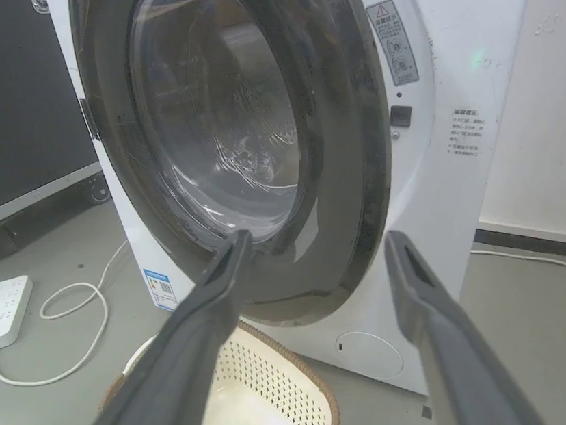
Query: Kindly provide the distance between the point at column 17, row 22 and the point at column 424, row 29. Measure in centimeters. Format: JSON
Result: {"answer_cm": 117.9}
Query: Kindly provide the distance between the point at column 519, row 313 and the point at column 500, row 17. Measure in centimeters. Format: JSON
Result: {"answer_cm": 66.3}
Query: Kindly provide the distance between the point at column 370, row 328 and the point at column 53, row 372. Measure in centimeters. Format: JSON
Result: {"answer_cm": 64.6}
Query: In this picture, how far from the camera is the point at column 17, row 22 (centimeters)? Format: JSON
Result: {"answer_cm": 98.4}
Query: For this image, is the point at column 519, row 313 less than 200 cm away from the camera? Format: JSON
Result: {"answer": true}
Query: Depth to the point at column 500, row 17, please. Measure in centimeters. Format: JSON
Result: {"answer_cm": 26.7}
